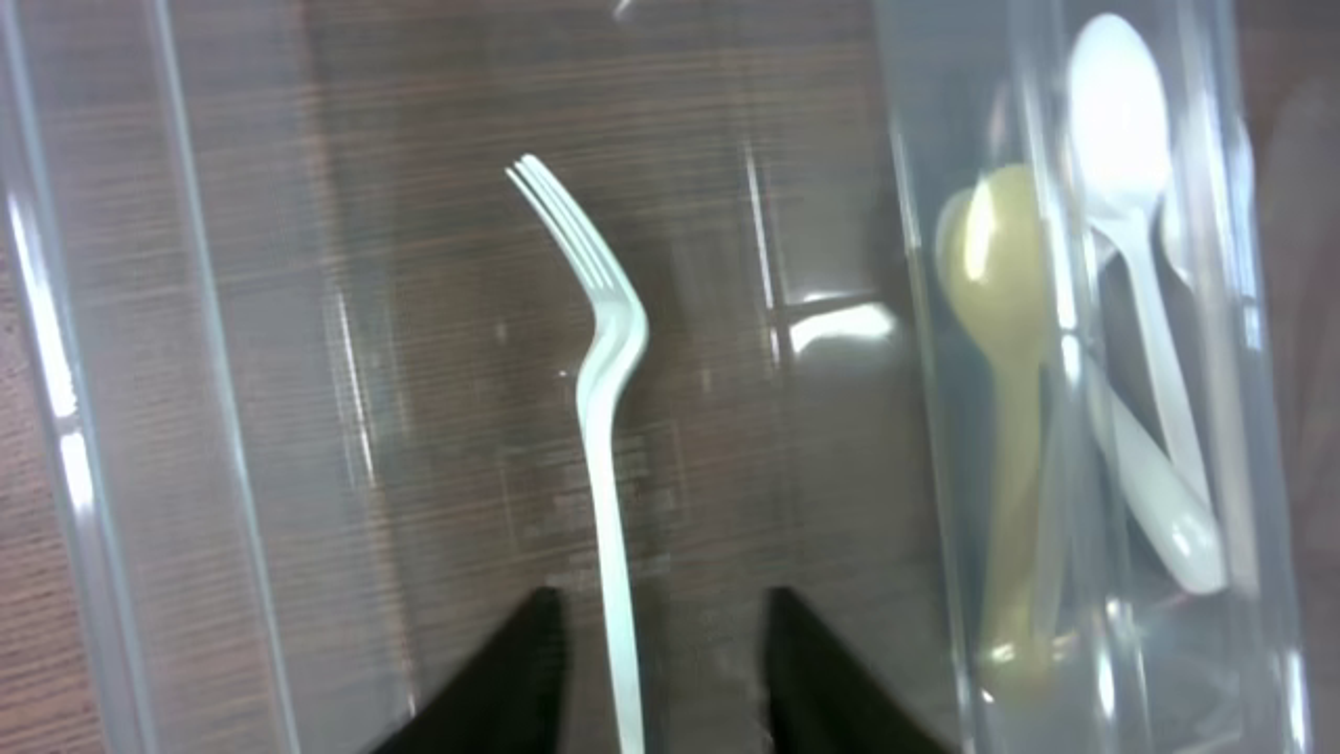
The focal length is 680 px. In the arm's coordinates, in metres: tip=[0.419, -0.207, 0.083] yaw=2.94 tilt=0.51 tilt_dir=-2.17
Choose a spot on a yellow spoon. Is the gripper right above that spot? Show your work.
Yellow spoon: pixel (993, 264)
Spot straight below the gripper: (595, 504)
Error right in the image ≈ 0.111 m
Error up in the image ≈ 0.068 m
Image right, in the arm's axes = (cos(yaw), sin(yaw)) = (cos(2.94), sin(2.94)) = (-0.980, 0.200)
Image up, in the arm's axes = (-sin(yaw), cos(yaw)) = (-0.200, -0.980)
Move = error right × image right + error up × image up = 0.111 × (-0.980, 0.200) + 0.068 × (-0.200, -0.980) = (-0.122, -0.044) m
Target = tip + move = (0.419, -0.207) + (-0.122, -0.044) = (0.297, -0.251) m
Length of the move = √((-0.122)² + (-0.044)²) = 0.130 m
Lined up (within 0.02 m)? 0.130 ≥ 0.02, so no
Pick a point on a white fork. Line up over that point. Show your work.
White fork: pixel (612, 359)
Spot straight below the gripper: (595, 504)
Error right in the image ≈ 0.004 m
Error up in the image ≈ 0.040 m
Image right, in the arm's axes = (cos(yaw), sin(yaw)) = (cos(2.94), sin(2.94)) = (-0.980, 0.200)
Image up, in the arm's axes = (-sin(yaw), cos(yaw)) = (-0.200, -0.980)
Move = error right × image right + error up × image up = 0.004 × (-0.980, 0.200) + 0.040 × (-0.200, -0.980) = (-0.012, -0.038) m
Target = tip + move = (0.419, -0.207) + (-0.012, -0.038) = (0.407, -0.245) m
Length of the move = √((-0.012)² + (-0.038)²) = 0.040 m
Already lined up (within 0.02 m)? 0.040 ≥ 0.02, so no
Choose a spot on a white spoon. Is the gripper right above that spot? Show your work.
White spoon: pixel (1119, 105)
Spot straight below the gripper: (595, 504)
Error right in the image ≈ 0.145 m
Error up in the image ≈ 0.113 m
Image right, in the arm's axes = (cos(yaw), sin(yaw)) = (cos(2.94), sin(2.94)) = (-0.980, 0.200)
Image up, in the arm's axes = (-sin(yaw), cos(yaw)) = (-0.200, -0.980)
Move = error right × image right + error up × image up = 0.145 × (-0.980, 0.200) + 0.113 × (-0.200, -0.980) = (-0.165, -0.082) m
Target = tip + move = (0.419, -0.207) + (-0.165, -0.082) = (0.254, -0.289) m
Length of the move = √((-0.165)² + (-0.082)²) = 0.184 m
Lined up (within 0.02 m)? 0.184 ≥ 0.02, so no
